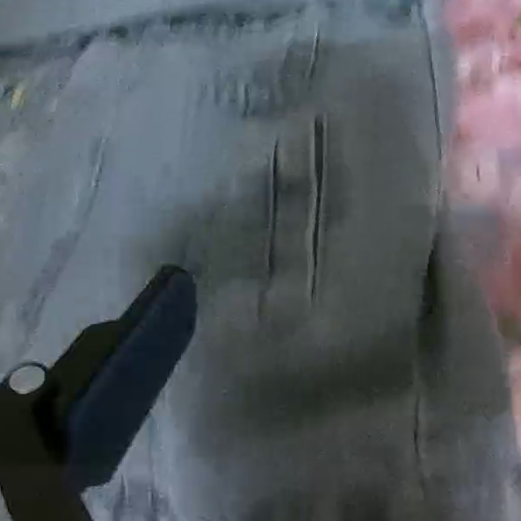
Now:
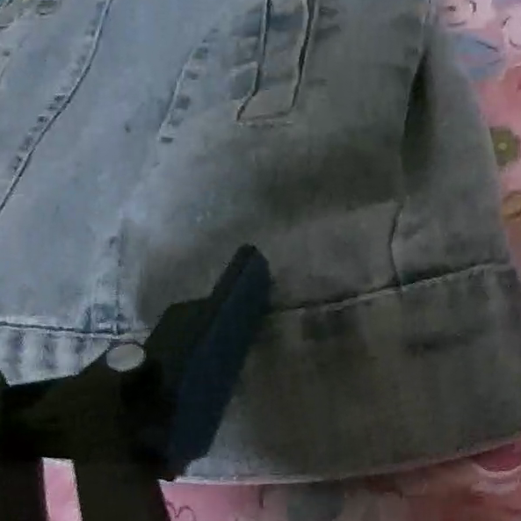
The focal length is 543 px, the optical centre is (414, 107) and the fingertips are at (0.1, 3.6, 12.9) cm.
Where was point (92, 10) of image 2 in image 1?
[90, 139]
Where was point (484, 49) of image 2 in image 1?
[491, 224]
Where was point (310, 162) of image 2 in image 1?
[333, 359]
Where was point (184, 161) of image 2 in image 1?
[206, 352]
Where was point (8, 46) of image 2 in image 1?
[4, 169]
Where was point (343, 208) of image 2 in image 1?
[365, 398]
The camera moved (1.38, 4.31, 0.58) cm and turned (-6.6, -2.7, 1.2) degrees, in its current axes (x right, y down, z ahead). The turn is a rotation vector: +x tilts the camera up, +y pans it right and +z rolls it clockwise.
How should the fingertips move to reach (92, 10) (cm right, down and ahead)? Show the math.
Same point in image 1: (90, 139)
Lens distortion: too large to triangulate
Depth ≈ 24.6 cm
Right of the camera ≈ -16.9 cm
Down from the camera ≈ -5.1 cm
From the fingertips = (right, down, depth) - fingertips = (-16.9, -5.1, 24.6) - (0.1, 3.6, 12.9) = (-17.0, -8.7, 11.7) cm
Between the fingers? no
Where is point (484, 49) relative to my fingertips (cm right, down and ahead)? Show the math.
Same point in image 1: (491, 224)
Lens distortion: small
With the camera's turn undone = (491, 224) rotated by (6.6, 2.7, -1.2) degrees = (517, 159)
Parallax in y = 159 - 49 = 110 px
Pixels from centre = 159 - 107 = 52 px
Depth = (focal length · move down - pixels from centre · move ahead) / parallax = (543 · 4.31 - 52 · 0.58) / 110 = (2340.33 - 30.16) / 110 = 2310.17 / 110 = 21.0 cm
Right of the camera = (x - centre x) · depth / focal length = (484 - 414) · 21.0 / 543 = 2.7 cm
Down from the camera = (y - centre y) · depth / focal length = (49 - 107) · 21.0 / 543 = -2.2 cm
From the fingertips = (right, down, depth) - fingertips = (2.7, -2.2, 21.0) - (0.1, 3.6, 12.9) = (2.6, -5.8, 8.1) cm
Between the fingers? no
